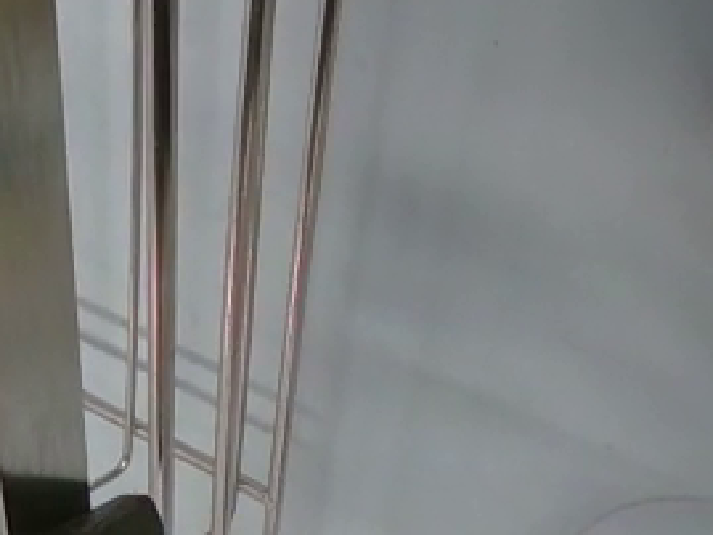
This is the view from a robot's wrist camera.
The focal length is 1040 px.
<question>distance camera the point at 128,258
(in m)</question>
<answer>Estimated at 0.265 m.</answer>
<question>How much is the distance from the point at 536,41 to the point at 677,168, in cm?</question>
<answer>About 3.4 cm.</answer>
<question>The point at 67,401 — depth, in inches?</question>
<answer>The point at 67,401 sits about 4.9 in away.</answer>
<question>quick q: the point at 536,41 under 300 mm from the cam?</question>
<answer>Yep</answer>
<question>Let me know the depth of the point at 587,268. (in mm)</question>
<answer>The depth is 199 mm.</answer>
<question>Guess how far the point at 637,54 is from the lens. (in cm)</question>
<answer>Its depth is about 17.8 cm.</answer>
